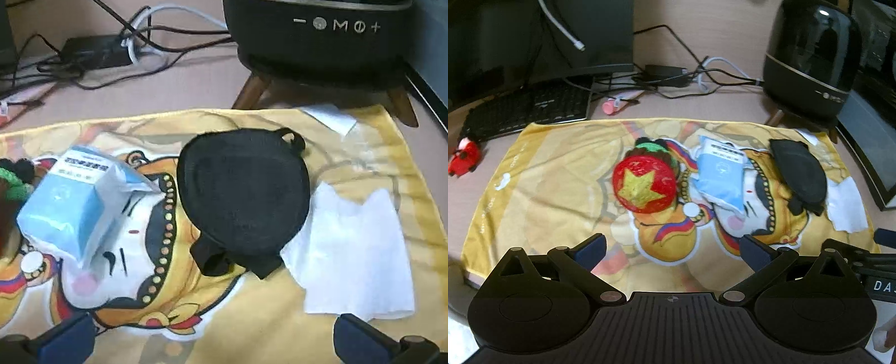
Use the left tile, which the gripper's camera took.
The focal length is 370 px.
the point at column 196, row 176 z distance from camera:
0.302 meters
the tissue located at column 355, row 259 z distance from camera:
0.255 meters
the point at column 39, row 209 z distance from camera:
0.265 meters
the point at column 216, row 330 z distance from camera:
0.233 meters
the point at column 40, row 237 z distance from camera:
0.260 meters
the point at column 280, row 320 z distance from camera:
0.234 meters
